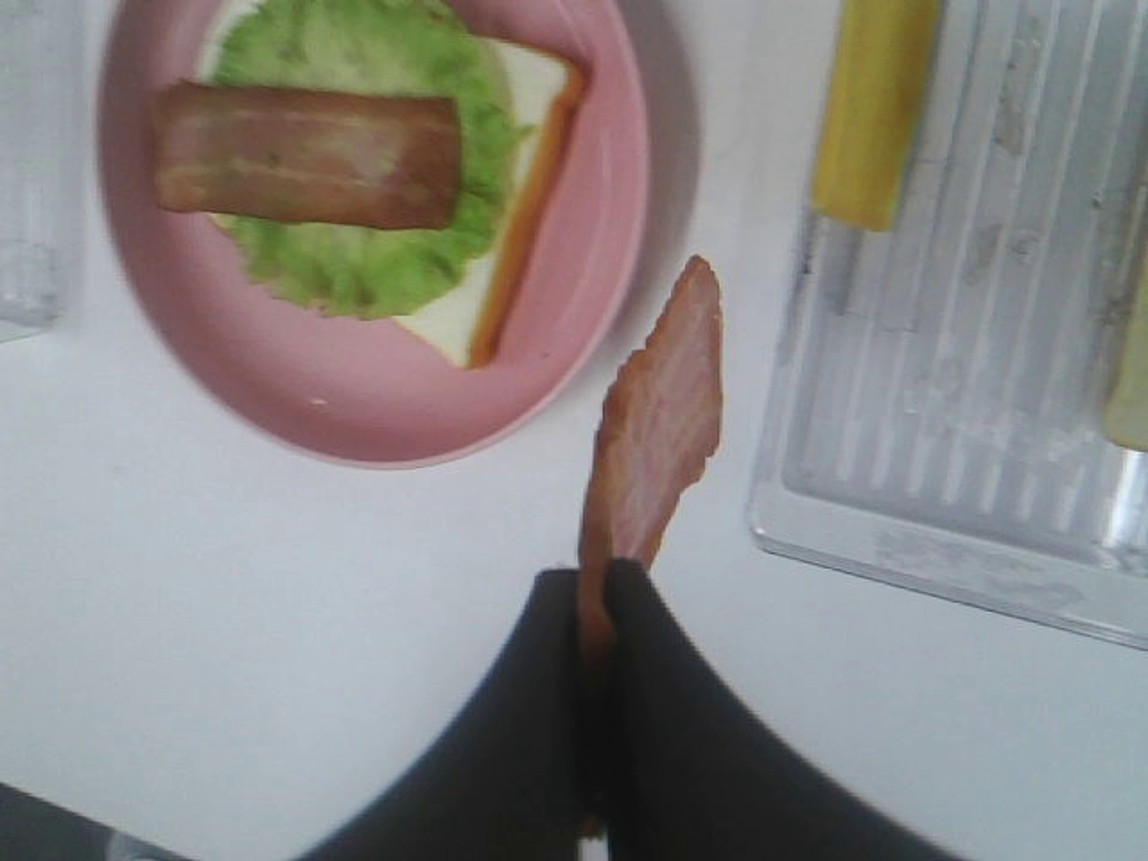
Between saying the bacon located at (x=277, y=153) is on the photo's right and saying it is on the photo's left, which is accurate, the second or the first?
The second
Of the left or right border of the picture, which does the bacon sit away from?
Right
